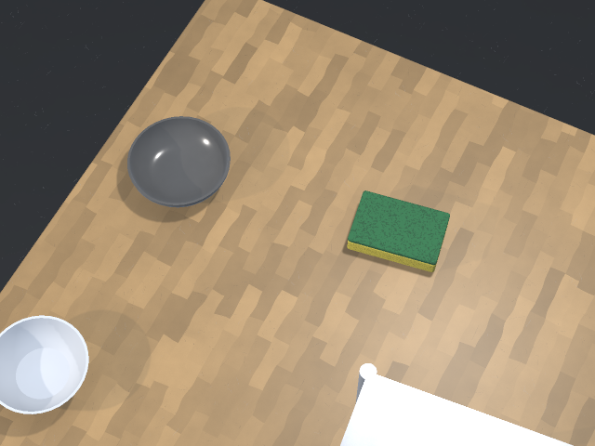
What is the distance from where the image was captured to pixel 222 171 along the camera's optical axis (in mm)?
1374

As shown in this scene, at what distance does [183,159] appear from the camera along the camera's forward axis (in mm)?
1399

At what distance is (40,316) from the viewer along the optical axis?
126.6 centimetres

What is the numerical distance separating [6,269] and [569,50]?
1382mm

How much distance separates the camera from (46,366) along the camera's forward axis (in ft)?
4.17

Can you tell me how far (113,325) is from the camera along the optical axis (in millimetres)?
1298

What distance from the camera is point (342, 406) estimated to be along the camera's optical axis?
124.9 centimetres

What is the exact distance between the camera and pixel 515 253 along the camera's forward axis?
133.6 centimetres

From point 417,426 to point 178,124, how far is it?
2.076 feet

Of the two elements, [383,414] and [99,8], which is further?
[99,8]

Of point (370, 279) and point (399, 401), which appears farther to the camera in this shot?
point (370, 279)

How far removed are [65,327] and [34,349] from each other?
0.167ft

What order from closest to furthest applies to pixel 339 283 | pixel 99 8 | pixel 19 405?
1. pixel 19 405
2. pixel 339 283
3. pixel 99 8

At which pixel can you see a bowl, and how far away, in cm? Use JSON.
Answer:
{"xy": [178, 162], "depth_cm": 139.8}

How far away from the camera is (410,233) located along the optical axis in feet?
4.33

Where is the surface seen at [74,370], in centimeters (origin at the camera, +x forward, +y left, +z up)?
(126.3, 26.0, -17.2)

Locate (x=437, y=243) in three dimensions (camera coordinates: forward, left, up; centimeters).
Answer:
(131.3, -17.0, -2.5)

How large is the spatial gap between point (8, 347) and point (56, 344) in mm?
54
